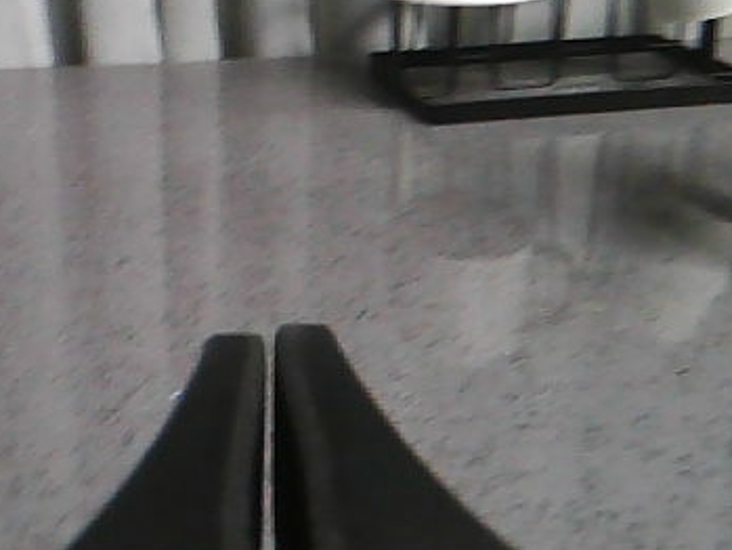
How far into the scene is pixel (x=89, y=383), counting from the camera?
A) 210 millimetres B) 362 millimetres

B

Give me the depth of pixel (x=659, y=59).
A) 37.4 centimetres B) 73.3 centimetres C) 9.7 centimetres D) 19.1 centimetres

B

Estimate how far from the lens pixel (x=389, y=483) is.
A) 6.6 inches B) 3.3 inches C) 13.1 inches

B

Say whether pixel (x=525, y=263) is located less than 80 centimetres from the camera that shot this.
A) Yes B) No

A

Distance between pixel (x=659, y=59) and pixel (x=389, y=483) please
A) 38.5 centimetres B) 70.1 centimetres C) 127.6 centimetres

B

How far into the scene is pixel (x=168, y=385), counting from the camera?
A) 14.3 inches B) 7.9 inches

A

